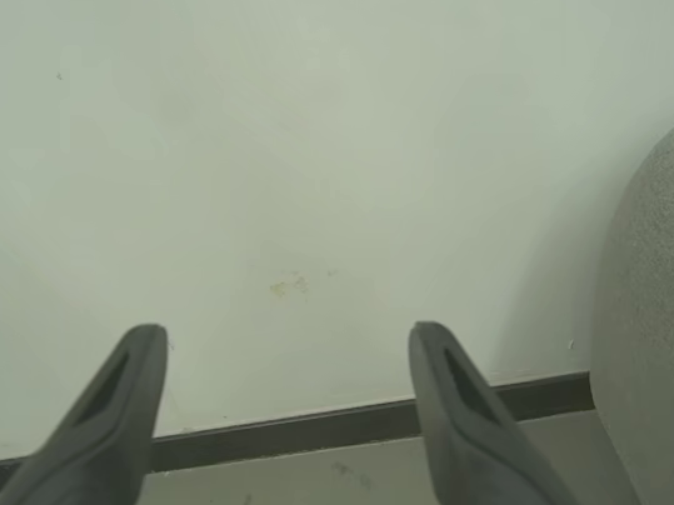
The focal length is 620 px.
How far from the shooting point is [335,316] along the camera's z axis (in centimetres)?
54.3

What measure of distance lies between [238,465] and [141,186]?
324 mm

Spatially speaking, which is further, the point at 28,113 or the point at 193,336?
the point at 193,336

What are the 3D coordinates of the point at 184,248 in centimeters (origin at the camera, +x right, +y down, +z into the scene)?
(-12.7, -0.4, 51.0)

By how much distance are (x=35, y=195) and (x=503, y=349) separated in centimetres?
42.2

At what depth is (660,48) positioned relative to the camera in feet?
1.378

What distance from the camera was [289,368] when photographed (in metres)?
0.577

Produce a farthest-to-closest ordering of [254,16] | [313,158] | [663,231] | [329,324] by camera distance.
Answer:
[329,324] → [313,158] → [254,16] → [663,231]

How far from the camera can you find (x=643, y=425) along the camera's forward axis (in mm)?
369

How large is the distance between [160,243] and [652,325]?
36.6cm

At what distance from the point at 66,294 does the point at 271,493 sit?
28.0 centimetres

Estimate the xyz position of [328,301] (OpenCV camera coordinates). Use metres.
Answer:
(-0.007, 0.043, 0.536)

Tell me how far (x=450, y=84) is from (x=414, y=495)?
1.201 feet

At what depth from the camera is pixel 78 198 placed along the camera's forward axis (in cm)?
48.8

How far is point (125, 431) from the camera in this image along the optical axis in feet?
0.273

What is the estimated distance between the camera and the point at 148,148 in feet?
1.526

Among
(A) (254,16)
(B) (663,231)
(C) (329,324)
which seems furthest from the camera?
(C) (329,324)

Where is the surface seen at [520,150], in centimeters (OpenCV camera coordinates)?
(13.3, -7.3, 45.9)

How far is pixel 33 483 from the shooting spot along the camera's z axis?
72 millimetres

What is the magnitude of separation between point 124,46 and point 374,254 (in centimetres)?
24.0

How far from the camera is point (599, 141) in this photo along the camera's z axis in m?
0.454

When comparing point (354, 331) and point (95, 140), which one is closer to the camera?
point (95, 140)

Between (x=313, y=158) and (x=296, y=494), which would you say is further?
(x=296, y=494)
